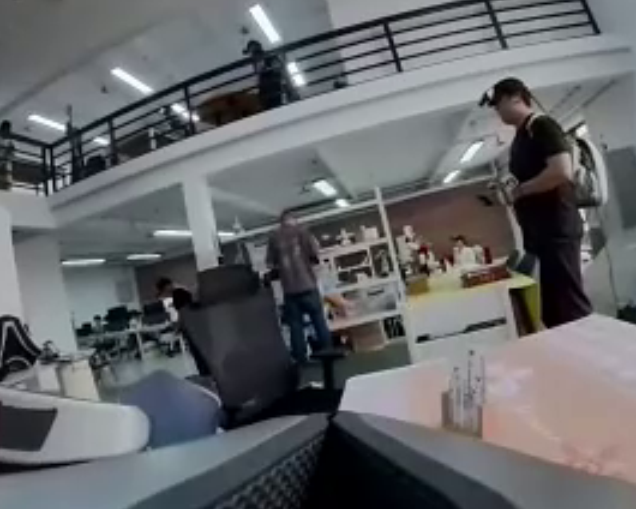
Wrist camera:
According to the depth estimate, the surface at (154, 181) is 4.19 m from the camera.
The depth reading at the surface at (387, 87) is 3.51 m.
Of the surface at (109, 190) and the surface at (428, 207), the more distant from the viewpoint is the surface at (428, 207).
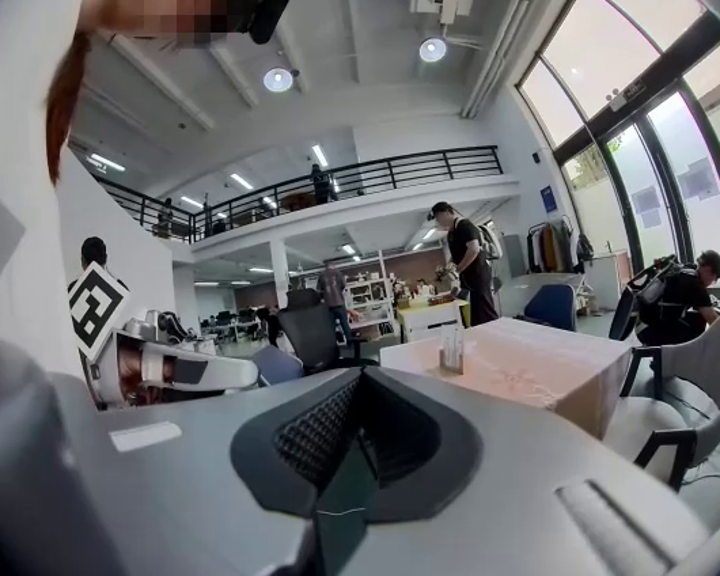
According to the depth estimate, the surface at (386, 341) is 3.92 m from the camera.
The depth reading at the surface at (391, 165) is 3.96 m.
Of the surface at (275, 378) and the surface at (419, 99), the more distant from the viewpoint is the surface at (419, 99).
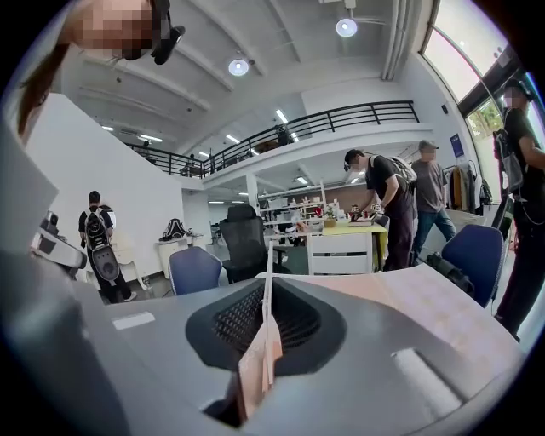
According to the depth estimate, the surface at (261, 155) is 3.52 m from the camera.
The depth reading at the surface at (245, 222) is 1.44 m.
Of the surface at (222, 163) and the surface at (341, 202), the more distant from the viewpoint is the surface at (341, 202).
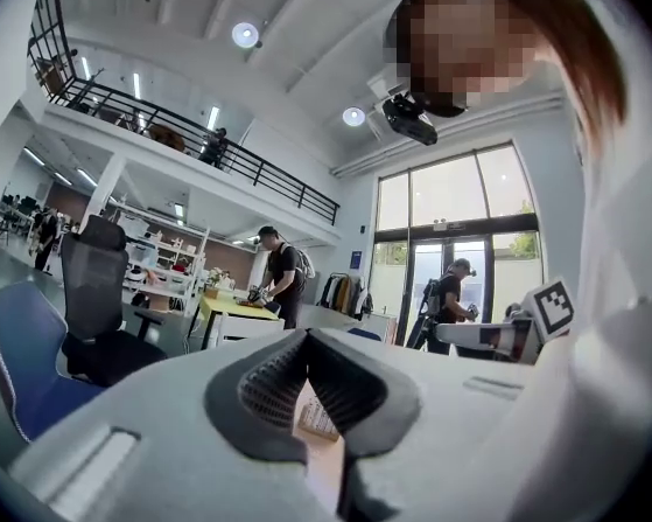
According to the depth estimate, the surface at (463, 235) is 3.03 m from the camera.
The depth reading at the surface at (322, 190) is 4.98 m.
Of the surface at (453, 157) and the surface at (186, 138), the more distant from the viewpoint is the surface at (453, 157).
